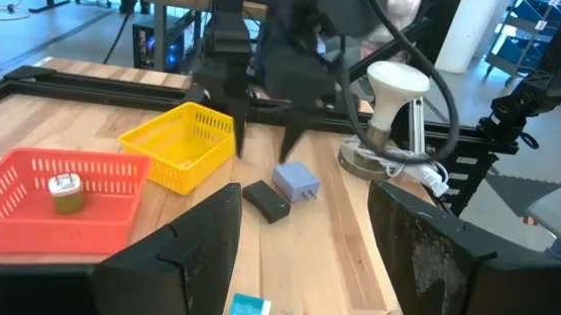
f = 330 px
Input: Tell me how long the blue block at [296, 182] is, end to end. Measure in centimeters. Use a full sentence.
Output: The longest visible dimension of the blue block at [296, 182] is 6.9 cm.
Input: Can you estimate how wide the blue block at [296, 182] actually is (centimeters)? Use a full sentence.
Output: For the blue block at [296, 182], the width is 4.8 cm.
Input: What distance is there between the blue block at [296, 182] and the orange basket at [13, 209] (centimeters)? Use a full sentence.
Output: The blue block at [296, 182] and the orange basket at [13, 209] are 33.2 cm apart.
